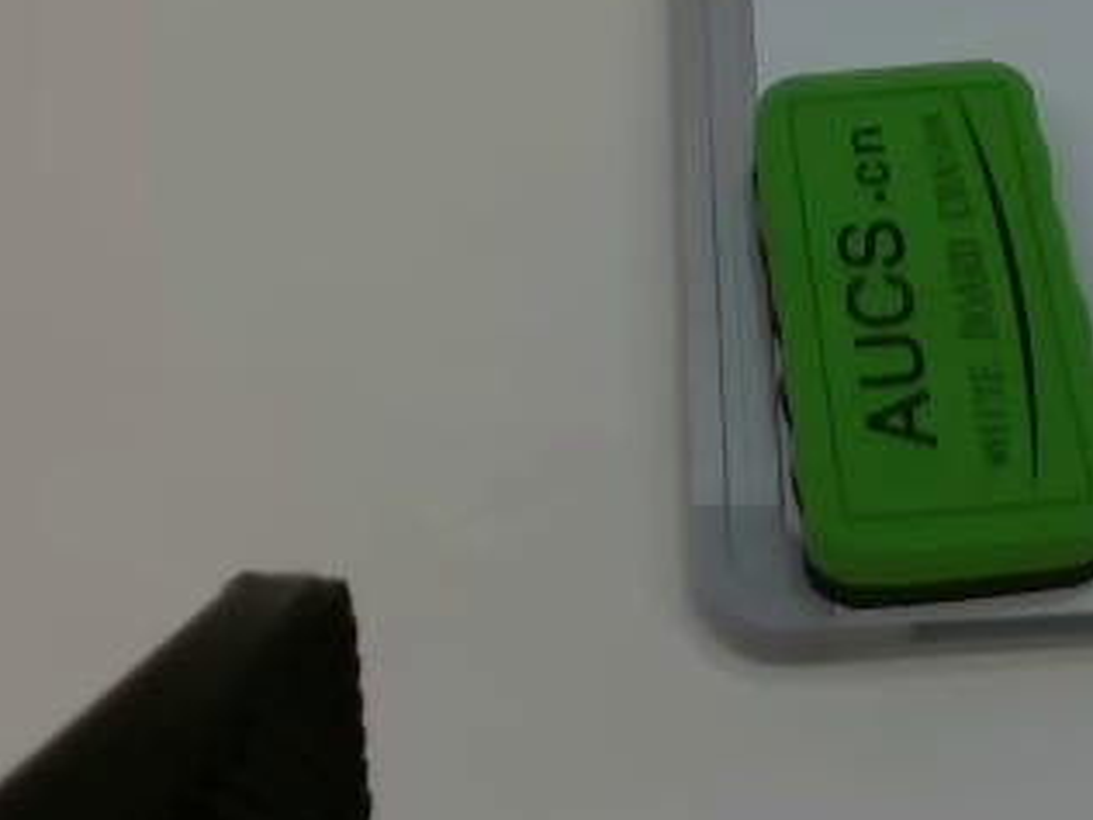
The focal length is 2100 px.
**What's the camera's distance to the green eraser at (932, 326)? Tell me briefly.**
The green eraser at (932, 326) appears at a camera distance of 39.0 centimeters.

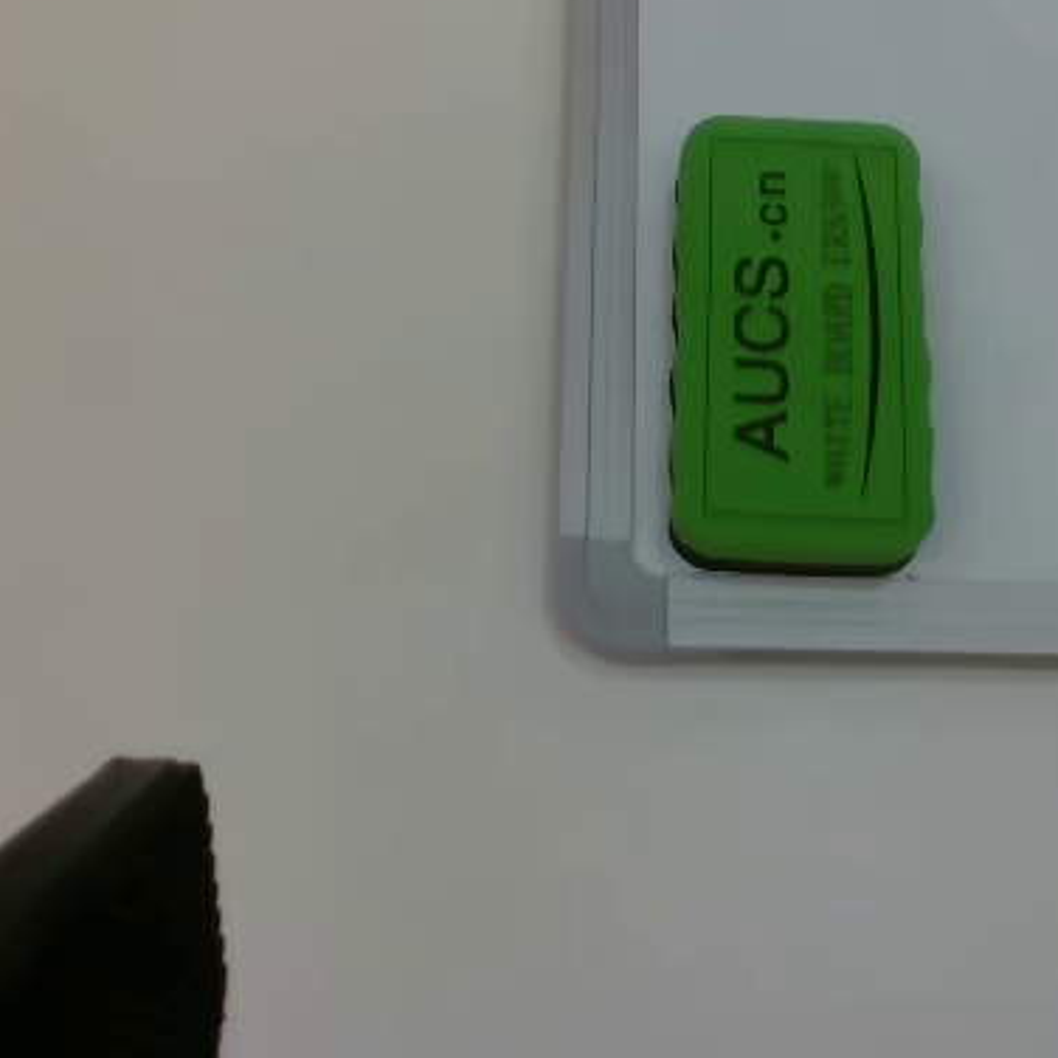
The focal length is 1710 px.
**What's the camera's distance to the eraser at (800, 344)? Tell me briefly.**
The eraser at (800, 344) appears at a camera distance of 38.5 centimeters.

